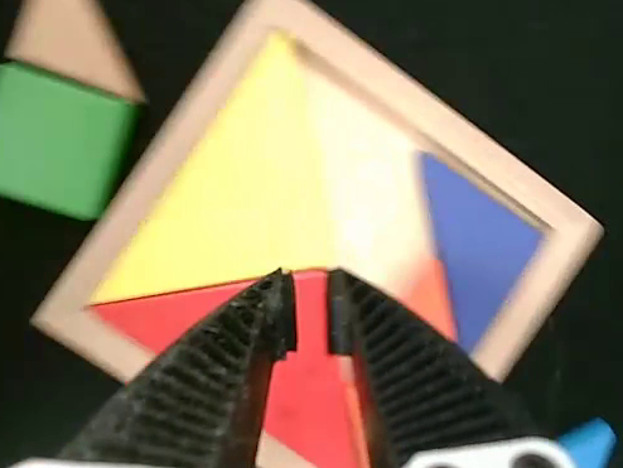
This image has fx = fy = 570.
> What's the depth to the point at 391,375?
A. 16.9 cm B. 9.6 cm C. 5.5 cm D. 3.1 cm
B.
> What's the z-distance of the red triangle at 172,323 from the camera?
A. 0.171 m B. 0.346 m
A.
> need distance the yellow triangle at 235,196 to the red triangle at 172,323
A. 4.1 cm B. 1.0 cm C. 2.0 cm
A.
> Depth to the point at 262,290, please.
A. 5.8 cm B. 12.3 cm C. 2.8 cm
B.
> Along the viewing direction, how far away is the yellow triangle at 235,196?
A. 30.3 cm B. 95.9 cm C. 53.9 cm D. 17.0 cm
D.
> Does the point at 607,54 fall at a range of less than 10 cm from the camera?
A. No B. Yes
A.
